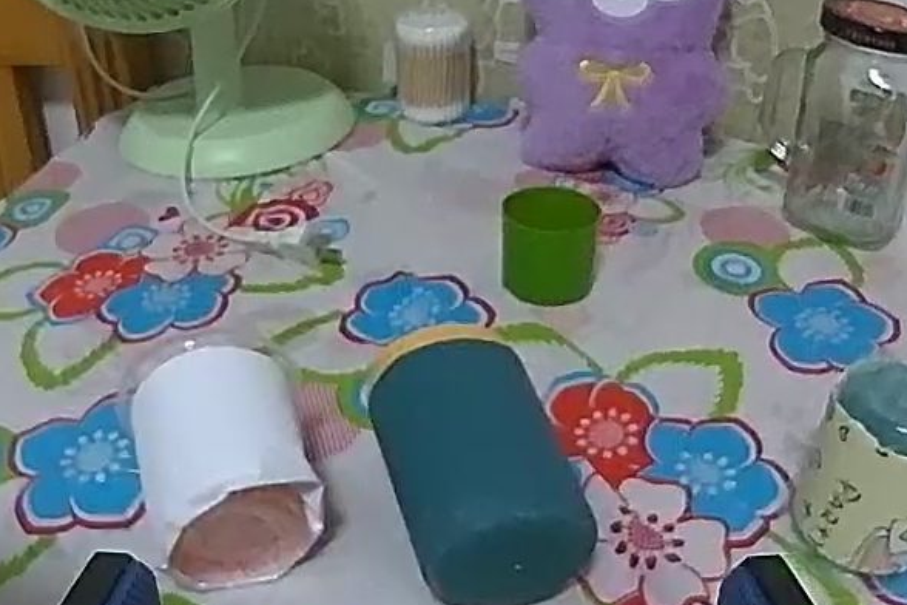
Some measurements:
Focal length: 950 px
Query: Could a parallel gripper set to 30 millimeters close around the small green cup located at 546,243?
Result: no
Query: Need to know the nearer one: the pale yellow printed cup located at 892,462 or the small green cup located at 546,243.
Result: pale yellow printed cup
